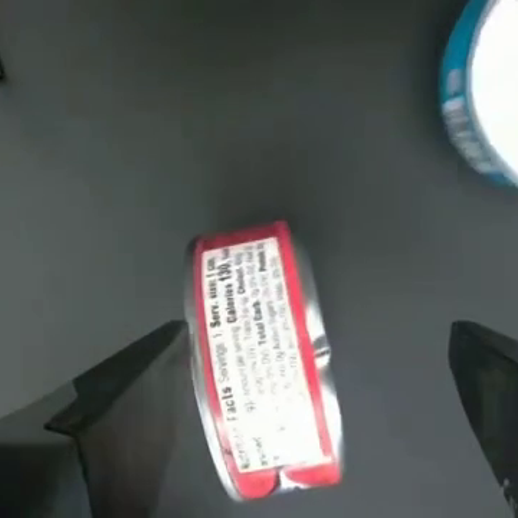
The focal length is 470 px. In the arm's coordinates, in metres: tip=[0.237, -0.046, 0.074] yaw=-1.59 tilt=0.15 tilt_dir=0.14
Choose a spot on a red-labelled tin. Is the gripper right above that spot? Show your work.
Red-labelled tin: pixel (259, 367)
Where the gripper would land: (320, 340)
Gap right in the picture ≈ -0.014 m
Gap up in the picture ≈ -0.005 m
Picture right, in the arm's axes = (cos(yaw), sin(yaw)) = (cos(-1.59), sin(-1.59)) = (-0.019, -1.000)
Picture up, in the arm's axes = (-sin(yaw), cos(yaw)) = (1.000, -0.019)
Move = gap right × picture right + gap up × picture up = -0.014 × (-0.019, -1.000) + (-0.005) × (1.000, -0.019) = (-0.005, 0.014) m
Target = tip + move = (0.237, -0.046) + (-0.005, 0.014) = (0.232, -0.032) m
Distance to move = √((-0.005)² + 0.014²) = 0.015 m
Lined up (within 0.02 m)? 0.015 < 0.02, so yes
